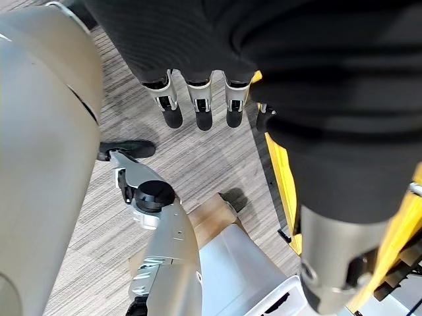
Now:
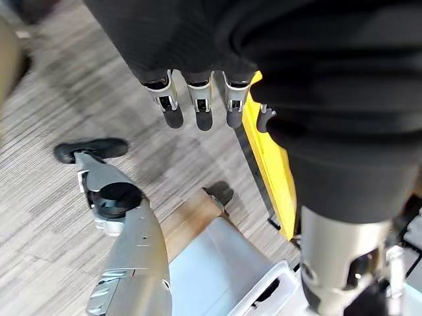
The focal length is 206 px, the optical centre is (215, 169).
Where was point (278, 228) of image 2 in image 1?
[288, 240]
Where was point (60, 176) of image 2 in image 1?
[93, 171]
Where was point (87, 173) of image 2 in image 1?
[124, 170]
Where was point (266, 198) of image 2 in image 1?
[279, 208]
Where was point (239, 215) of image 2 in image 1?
[251, 223]
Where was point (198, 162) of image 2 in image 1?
[217, 168]
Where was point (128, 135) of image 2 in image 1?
[156, 138]
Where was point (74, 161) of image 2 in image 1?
[109, 159]
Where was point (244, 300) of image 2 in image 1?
[255, 308]
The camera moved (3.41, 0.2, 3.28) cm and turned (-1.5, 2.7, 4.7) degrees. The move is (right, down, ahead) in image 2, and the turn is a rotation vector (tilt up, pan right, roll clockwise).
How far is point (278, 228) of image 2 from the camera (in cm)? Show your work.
Same point in image 1: (288, 240)
Lens distortion: small
With the camera's turn undone = (288, 240) rotated by (1.5, -2.7, -4.7) degrees = (282, 227)
Shift in x = 282 − 278 = 4 px, too small to triangulate
Estimated depth ≈ 123.6 cm
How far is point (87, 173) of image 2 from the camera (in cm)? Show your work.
Same point in image 1: (124, 170)
Lens distortion: small
With the camera's turn undone = (124, 170) rotated by (1.5, -2.7, -4.7) degrees = (112, 173)
Shift in x = 112 − 87 = 25 px
Pixels from centre = 112 − 215 = -103 px
Depth = (focal length × move right − pixels from centre × move ahead) ÷ shift = (206 × 3.41 − (-103) × 3.28) ÷ 25 = (702.46 − (-337.84)) ÷ 25 = 1040.3 ÷ 25 = 41.6 cm
